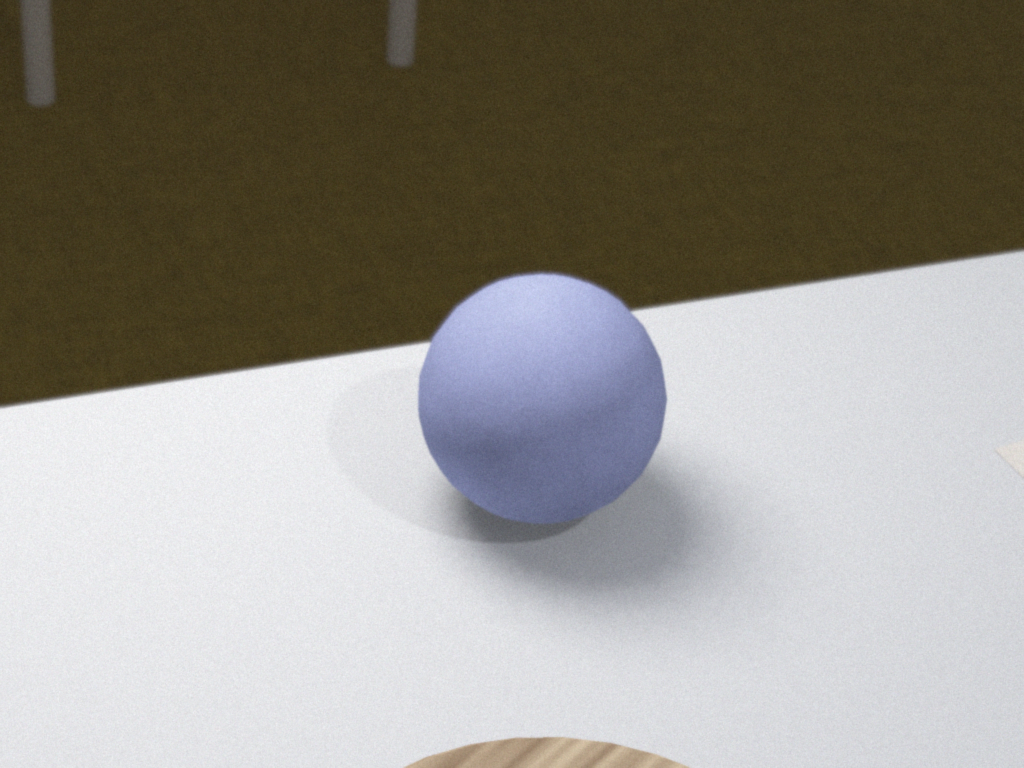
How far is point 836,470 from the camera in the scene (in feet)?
1.81

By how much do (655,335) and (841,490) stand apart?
72mm

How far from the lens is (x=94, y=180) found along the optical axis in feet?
7.17

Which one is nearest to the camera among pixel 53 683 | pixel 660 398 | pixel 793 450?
pixel 53 683

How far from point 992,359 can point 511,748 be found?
11.94 inches

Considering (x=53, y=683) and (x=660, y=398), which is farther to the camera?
(x=660, y=398)

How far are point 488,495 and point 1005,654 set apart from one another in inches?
4.73

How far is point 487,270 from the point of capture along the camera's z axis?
6.952ft

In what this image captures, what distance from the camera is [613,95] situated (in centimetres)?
238.9

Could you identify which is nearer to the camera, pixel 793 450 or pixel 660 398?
pixel 660 398

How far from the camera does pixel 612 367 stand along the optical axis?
19.48 inches

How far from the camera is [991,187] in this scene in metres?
2.30

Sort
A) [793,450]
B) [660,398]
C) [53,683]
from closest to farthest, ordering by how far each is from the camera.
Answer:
[53,683]
[660,398]
[793,450]

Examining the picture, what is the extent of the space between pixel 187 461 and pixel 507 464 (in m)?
0.09

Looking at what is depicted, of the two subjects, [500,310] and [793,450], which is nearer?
[500,310]

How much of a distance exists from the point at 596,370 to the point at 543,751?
18.0 cm

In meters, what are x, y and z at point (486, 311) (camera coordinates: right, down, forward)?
(-0.006, -0.016, 0.501)

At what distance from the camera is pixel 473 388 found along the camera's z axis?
494 millimetres

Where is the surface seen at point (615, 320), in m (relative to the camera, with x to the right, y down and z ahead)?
(0.023, -0.014, 0.502)

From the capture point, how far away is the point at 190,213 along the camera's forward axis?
215.5 cm

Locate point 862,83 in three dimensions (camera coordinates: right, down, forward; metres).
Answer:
(0.378, -0.324, 2.449)

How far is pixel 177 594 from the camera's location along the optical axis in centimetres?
49.9

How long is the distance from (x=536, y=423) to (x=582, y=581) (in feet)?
0.14
